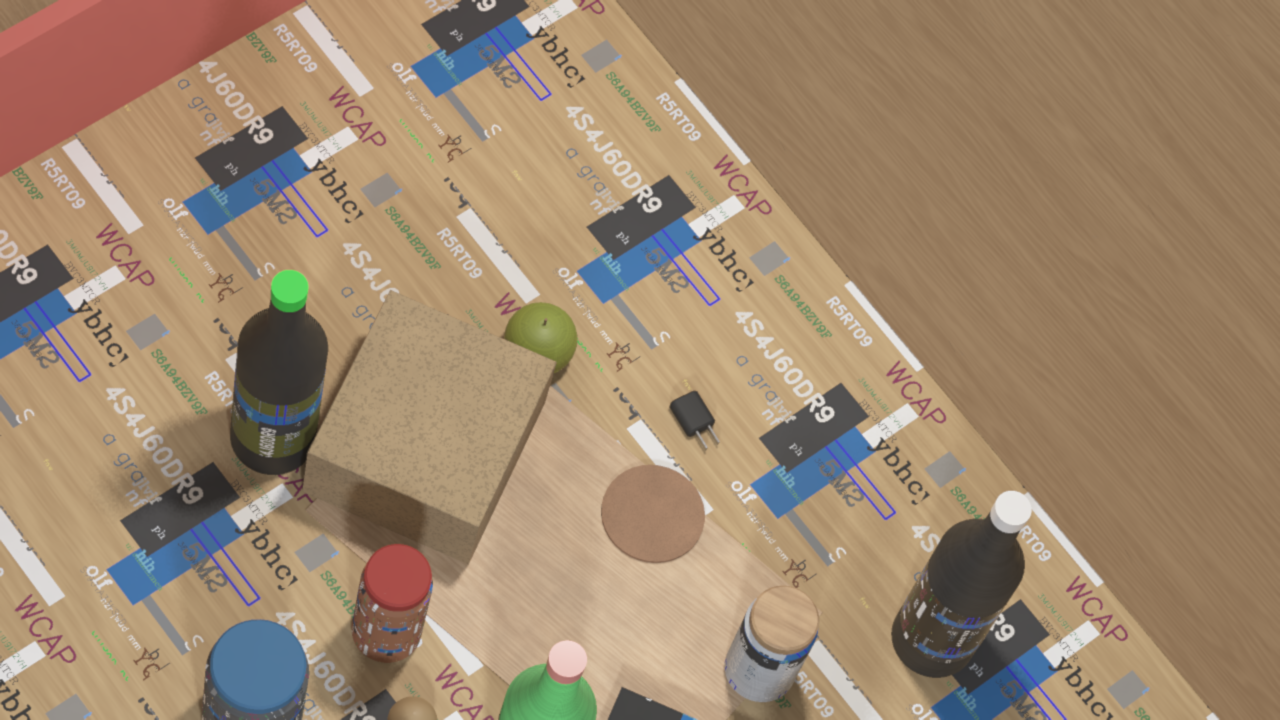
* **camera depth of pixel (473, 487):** 2.98 metres.
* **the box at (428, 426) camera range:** 3.00 metres.
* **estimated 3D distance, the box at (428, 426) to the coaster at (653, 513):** 0.23 metres.
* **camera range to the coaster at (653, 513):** 3.09 metres.
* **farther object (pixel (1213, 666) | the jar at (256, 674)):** Pixel (1213, 666).
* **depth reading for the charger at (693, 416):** 3.12 metres.
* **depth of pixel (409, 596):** 2.88 metres.
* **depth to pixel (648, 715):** 2.98 metres.
